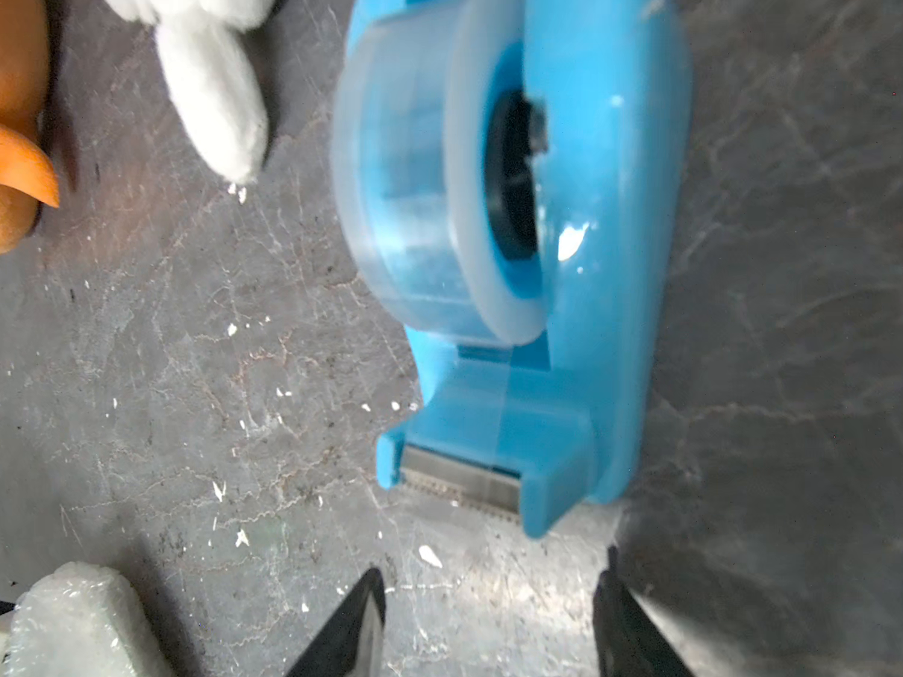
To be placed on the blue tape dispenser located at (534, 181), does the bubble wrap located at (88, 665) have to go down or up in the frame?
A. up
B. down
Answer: A. up
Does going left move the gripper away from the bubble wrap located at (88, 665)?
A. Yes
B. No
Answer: B. No
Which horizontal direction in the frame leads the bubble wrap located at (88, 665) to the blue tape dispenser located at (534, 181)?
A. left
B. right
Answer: B. right
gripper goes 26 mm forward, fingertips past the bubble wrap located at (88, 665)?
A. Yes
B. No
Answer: B. No
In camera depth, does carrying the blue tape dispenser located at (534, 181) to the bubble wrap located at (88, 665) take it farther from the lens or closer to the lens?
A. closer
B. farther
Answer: B. farther
